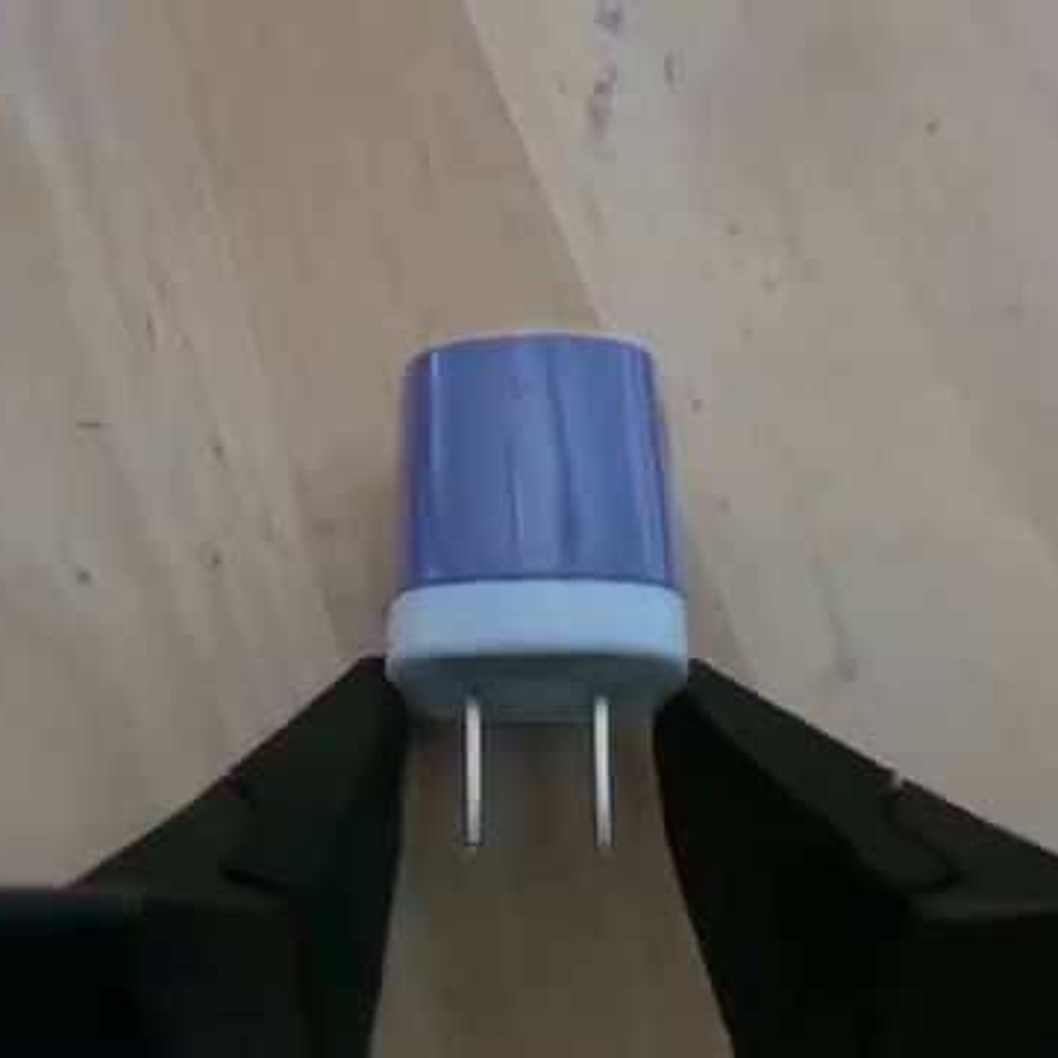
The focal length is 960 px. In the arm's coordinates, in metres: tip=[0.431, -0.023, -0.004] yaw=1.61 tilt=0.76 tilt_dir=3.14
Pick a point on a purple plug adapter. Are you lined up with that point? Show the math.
Purple plug adapter: pixel (536, 530)
Where the gripper would land if it went straight down: (530, 691)
Offset right in the picture ≈ -0.003 m
Offset up in the picture ≈ 0.008 m
Picture right, in the arm's axes = (cos(yaw), sin(yaw)) = (cos(1.61), sin(1.61)) = (-0.039, 0.999)
Picture up, in the arm's axes = (-sin(yaw), cos(yaw)) = (-0.999, -0.039)
Move = offset right · picture right + offset up · picture up = -0.003 · (-0.039, 0.999) + 0.008 · (-0.999, -0.039) = (-0.008, -0.003) m
New position = tip + move = (0.431, -0.023) + (-0.008, -0.003) = (0.423, -0.026) m
Distance to move = √((-0.008)² + (-0.003)²) = 0.009 m
Lined up (within 0.02 m)? 0.009 < 0.02, so yes
